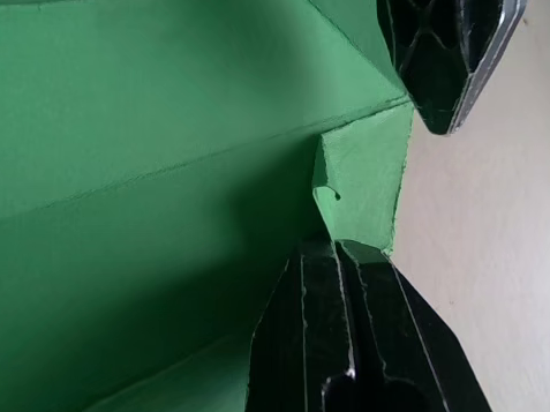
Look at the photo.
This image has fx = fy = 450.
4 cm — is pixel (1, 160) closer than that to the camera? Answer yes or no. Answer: no
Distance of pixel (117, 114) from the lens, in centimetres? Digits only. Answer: 9.4
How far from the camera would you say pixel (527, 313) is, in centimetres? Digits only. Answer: 14.0
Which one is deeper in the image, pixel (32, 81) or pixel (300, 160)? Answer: pixel (300, 160)
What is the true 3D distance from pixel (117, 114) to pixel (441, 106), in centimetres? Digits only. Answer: 7.1
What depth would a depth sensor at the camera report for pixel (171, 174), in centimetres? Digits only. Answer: 9.7
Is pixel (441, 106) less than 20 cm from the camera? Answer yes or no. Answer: yes
